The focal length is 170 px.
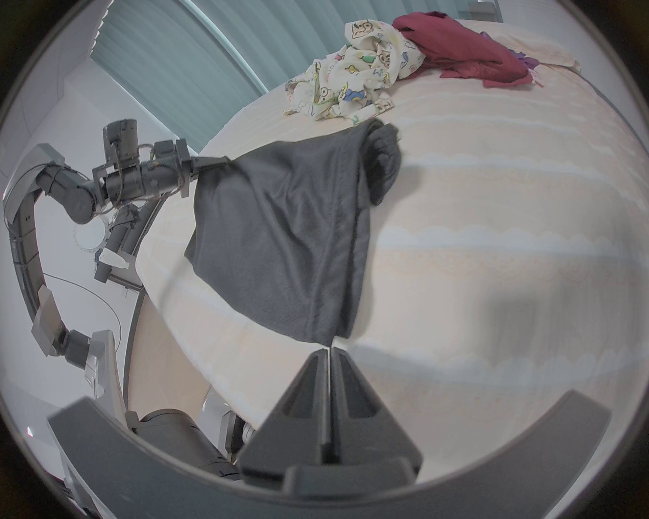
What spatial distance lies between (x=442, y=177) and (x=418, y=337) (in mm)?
117

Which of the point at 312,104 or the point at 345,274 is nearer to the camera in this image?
the point at 345,274

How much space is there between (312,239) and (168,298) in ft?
1.067

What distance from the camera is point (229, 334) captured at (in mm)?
149

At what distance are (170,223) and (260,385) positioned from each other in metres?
0.661

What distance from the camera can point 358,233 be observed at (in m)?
0.108

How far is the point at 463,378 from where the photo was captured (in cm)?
6.4

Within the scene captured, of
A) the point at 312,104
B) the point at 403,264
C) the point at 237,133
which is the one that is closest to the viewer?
the point at 403,264

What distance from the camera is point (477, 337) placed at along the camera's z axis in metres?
0.068

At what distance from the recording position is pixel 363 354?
94mm

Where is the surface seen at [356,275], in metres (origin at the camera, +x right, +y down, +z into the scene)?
(0.020, 0.010, 0.105)

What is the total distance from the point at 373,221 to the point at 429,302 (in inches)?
2.71

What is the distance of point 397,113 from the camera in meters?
0.169

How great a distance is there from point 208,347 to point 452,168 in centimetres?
28.9

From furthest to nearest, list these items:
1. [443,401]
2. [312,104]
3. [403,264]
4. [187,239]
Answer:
[187,239] > [312,104] > [403,264] > [443,401]

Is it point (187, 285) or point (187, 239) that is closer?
point (187, 285)

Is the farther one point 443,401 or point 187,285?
point 187,285

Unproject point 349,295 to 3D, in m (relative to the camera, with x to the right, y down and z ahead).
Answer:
(0.015, 0.021, 0.103)

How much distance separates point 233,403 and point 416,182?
24.4 centimetres

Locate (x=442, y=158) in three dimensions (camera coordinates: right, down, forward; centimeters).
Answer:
(10.2, -8.7, 11.8)

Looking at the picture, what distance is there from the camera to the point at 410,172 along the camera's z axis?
0.420 feet

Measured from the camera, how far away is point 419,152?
13.1cm

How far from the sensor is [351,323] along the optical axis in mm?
102
